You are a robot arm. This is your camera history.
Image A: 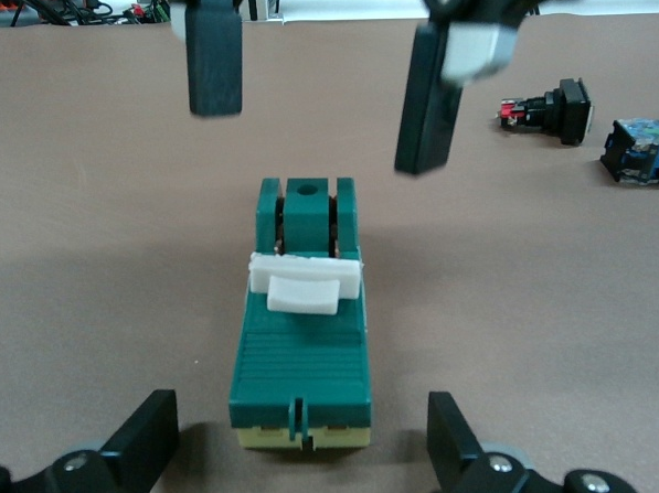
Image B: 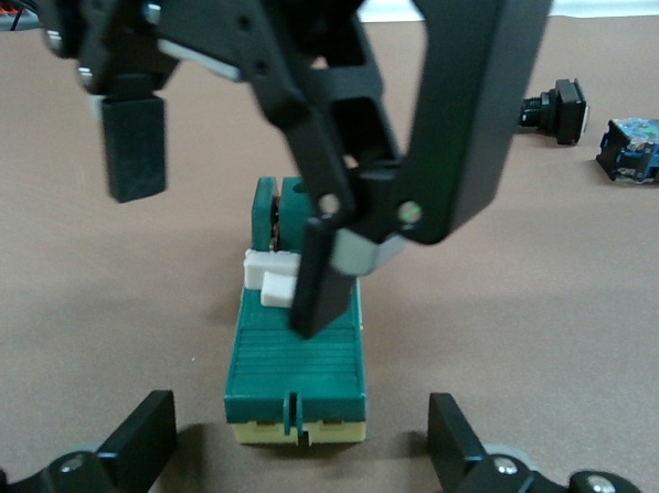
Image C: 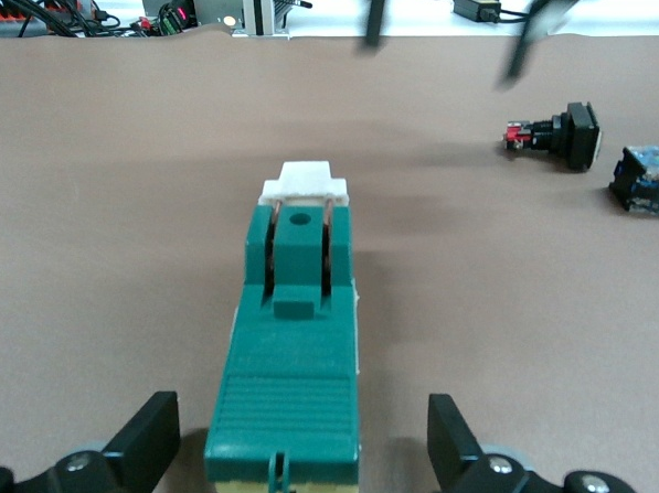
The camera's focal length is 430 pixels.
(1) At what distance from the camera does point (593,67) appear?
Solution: 20.0 in
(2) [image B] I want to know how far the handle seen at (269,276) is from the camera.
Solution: 5.6 in
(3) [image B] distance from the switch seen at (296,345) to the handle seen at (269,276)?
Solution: 1.0 in
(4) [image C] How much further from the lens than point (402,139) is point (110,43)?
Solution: 9.3 in
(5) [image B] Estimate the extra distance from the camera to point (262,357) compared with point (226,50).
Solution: 1.0 in
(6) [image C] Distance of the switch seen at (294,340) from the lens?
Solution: 5.7 in
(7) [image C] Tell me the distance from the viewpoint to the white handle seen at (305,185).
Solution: 7.6 in
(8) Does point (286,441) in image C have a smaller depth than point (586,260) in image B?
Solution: yes
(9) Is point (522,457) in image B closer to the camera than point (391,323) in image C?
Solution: yes
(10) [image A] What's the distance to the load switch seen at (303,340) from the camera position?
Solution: 5.6 in
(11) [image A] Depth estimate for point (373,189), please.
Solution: 10.7 in
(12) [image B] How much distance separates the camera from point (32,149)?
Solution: 12.7 in
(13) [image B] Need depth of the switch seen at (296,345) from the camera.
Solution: 5.5 in
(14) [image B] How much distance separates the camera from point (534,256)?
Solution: 8.6 in
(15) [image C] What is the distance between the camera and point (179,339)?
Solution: 7.3 in
